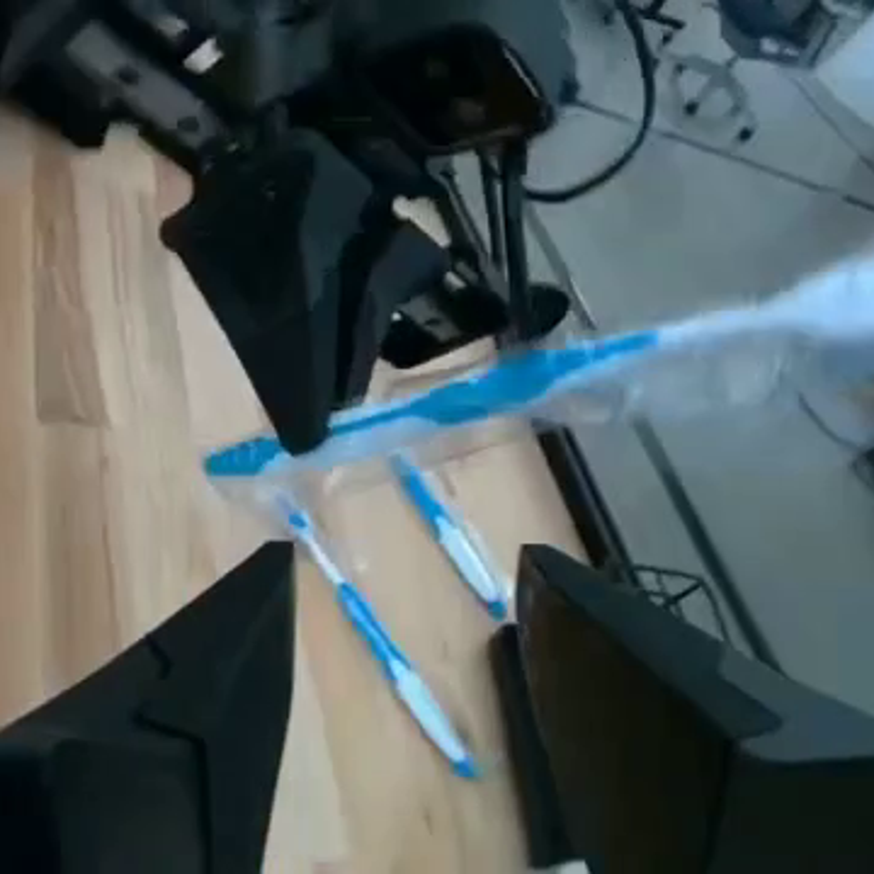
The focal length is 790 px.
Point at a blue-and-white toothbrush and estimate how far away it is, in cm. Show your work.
Location: (406, 678)
Edges: (279, 498), (472, 778)
Apparent span = sqrt((472 - 279)^2 + (778 - 498)^2) = 340 px
Actual span ≈ 17.9 cm
Distance = focal length * actual span / apparent span = 790 * 17.9 / 340 = 41.6 cm
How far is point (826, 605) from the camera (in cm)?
211.6
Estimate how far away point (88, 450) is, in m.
0.422
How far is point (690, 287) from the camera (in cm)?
287.6
